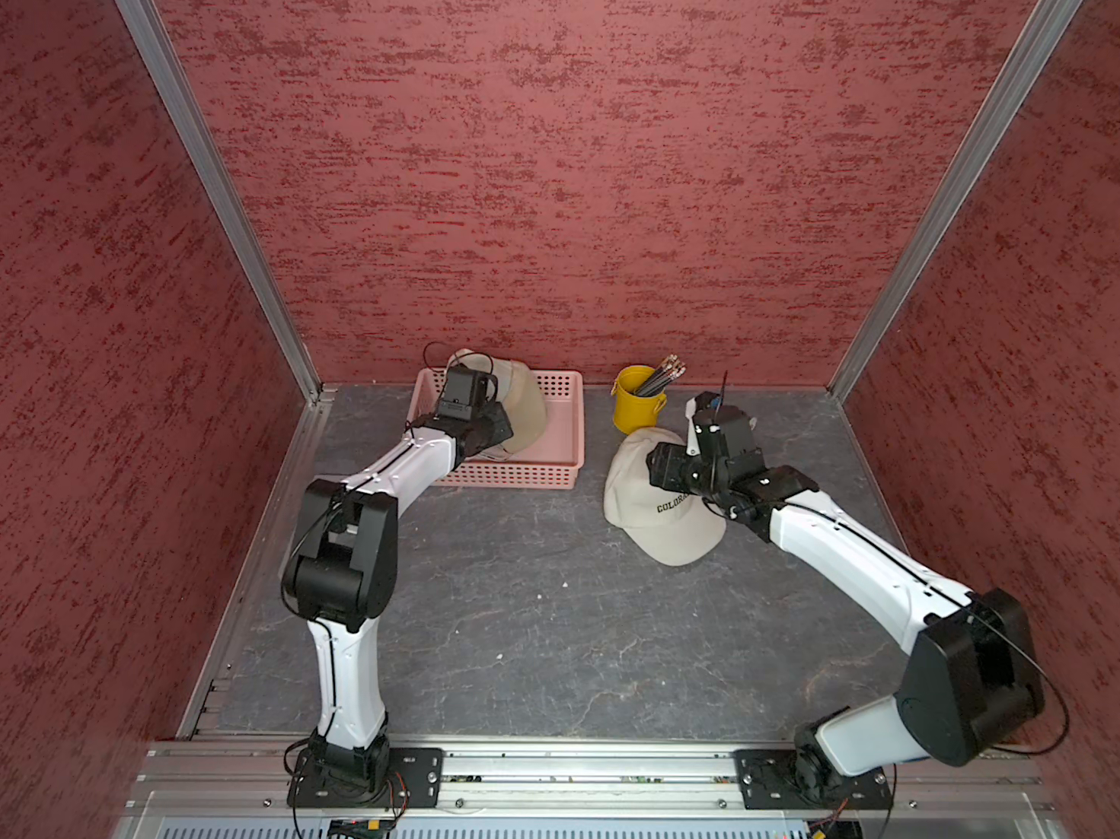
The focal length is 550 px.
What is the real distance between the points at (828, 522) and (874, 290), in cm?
73.4
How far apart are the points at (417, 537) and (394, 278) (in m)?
0.493
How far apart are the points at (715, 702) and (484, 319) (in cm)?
80.5
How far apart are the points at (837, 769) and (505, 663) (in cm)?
46.0
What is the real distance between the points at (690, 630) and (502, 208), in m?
0.770
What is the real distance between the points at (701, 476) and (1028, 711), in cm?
37.5
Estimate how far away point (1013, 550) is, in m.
0.806
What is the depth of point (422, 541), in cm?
99.3
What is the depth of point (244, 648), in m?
0.870
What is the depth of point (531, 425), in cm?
111.9
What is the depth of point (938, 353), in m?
0.978
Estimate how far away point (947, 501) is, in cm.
93.9
